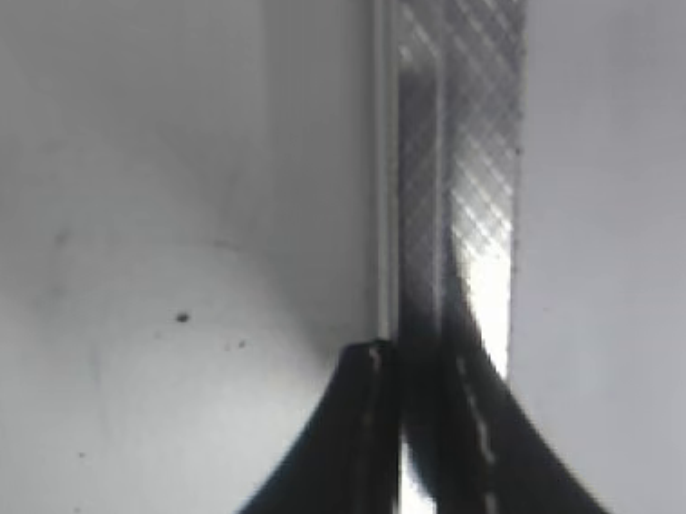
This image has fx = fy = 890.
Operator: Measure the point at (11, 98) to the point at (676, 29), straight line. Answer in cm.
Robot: 7.9 cm
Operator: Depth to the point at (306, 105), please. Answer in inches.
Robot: 4.2 in
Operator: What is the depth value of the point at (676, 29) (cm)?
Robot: 10.5 cm
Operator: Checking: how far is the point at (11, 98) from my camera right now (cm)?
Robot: 10.2 cm
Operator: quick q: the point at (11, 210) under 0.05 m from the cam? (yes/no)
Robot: no
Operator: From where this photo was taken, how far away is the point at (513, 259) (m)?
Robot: 0.114 m
